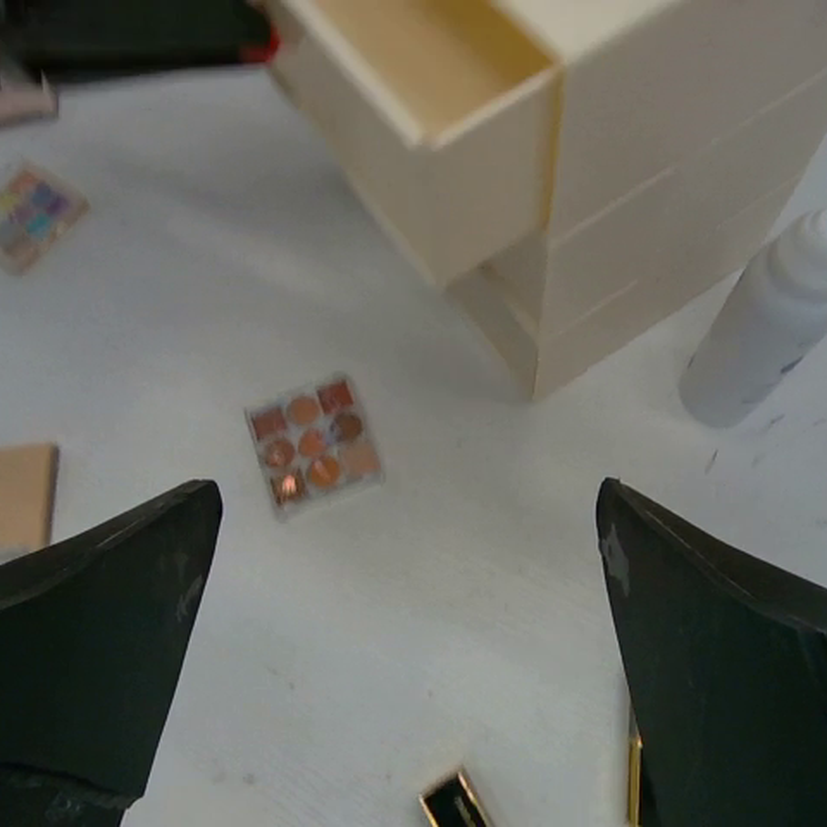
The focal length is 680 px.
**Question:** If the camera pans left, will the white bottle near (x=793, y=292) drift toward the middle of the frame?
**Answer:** No.

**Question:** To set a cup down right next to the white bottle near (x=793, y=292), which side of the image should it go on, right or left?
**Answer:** Right.

